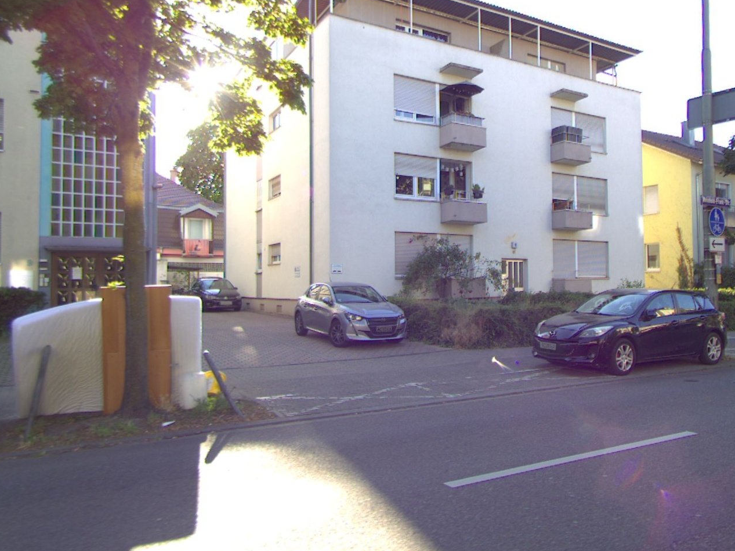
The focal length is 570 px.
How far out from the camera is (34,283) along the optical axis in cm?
1530

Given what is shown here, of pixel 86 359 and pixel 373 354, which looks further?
pixel 373 354

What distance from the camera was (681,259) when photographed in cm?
2930

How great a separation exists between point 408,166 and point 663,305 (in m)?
11.6

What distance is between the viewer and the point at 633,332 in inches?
391

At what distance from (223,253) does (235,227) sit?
2.99 meters

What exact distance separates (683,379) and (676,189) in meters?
24.6

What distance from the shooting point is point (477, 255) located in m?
22.6

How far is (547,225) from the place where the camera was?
24334 mm

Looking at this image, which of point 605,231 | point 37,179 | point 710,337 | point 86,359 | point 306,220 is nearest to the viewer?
point 86,359

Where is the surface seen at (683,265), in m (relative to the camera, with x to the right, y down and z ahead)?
(16.76, -0.49, 29.26)

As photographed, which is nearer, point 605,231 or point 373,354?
point 373,354

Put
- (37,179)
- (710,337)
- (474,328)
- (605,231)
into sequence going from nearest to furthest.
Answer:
1. (710,337)
2. (474,328)
3. (37,179)
4. (605,231)

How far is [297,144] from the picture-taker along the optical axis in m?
22.1

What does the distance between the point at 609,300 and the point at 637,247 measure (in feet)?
60.3

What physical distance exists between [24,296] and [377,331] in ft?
28.6

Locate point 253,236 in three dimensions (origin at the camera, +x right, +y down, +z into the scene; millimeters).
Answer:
(-5366, -1766, 27556)

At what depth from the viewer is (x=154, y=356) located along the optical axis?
720 centimetres

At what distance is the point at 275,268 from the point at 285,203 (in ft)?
9.22

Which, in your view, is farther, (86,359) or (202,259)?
(202,259)

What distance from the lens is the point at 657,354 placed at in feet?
33.5

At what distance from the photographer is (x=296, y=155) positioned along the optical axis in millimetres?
22127

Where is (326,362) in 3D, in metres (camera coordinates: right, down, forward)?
(-0.77, 1.58, 11.03)
